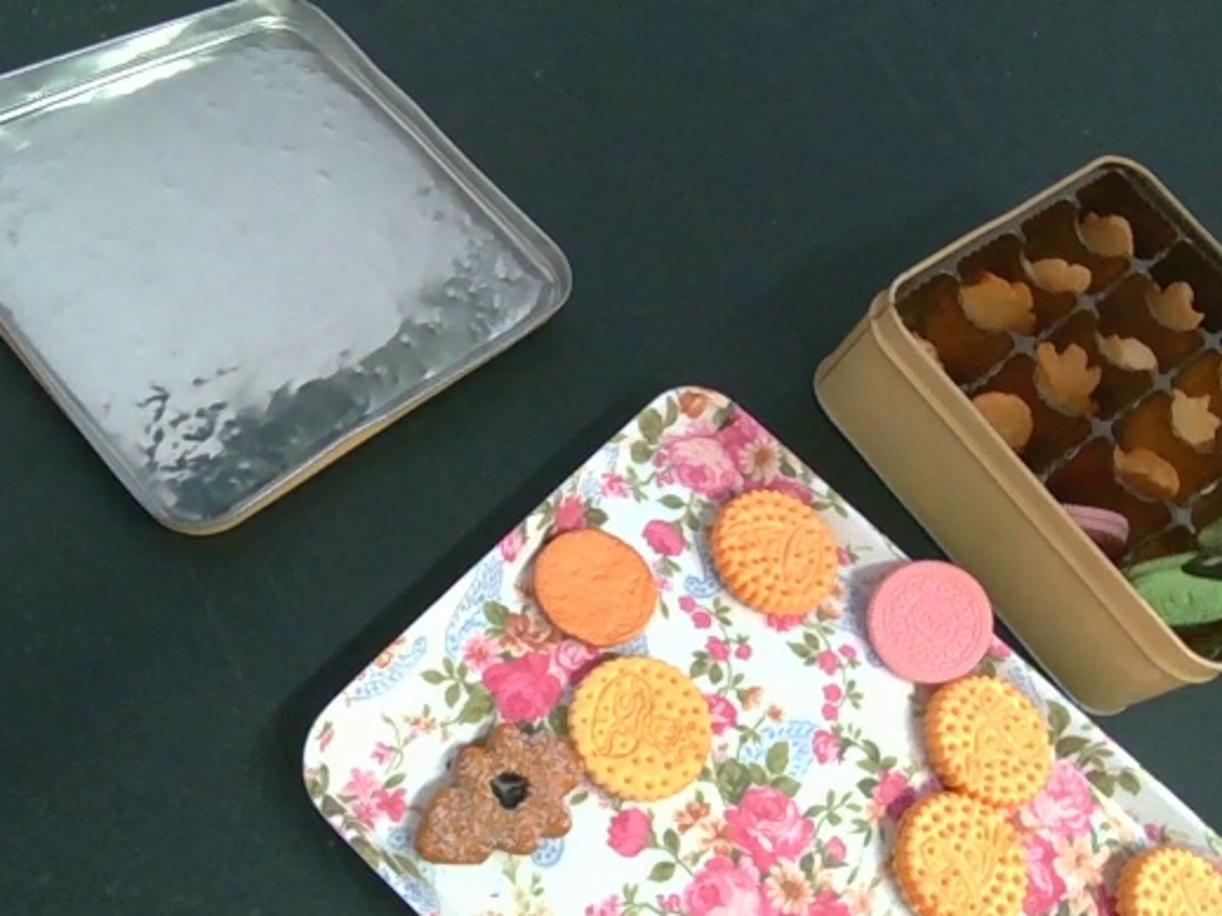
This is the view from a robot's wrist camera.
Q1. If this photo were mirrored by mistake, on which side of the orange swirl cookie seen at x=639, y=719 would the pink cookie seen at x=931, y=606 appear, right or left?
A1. left

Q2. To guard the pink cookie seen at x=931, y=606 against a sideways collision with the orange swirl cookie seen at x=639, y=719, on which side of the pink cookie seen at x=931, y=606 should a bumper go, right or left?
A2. left

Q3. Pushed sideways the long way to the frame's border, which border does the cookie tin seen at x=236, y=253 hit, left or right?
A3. right

